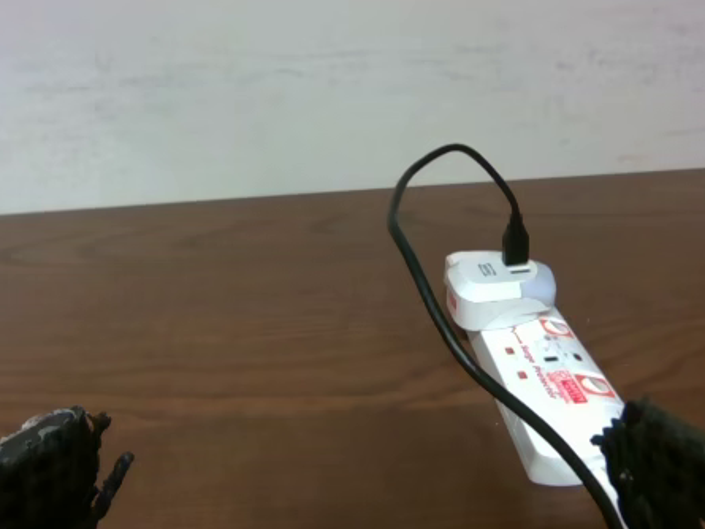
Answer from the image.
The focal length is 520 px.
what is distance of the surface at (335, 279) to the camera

44.6 centimeters

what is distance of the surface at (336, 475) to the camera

27.7 centimeters

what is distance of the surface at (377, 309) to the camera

40.6 centimeters

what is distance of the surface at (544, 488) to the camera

26.4 centimeters

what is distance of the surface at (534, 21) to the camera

54.6 centimeters

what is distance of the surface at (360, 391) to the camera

33.0 centimeters

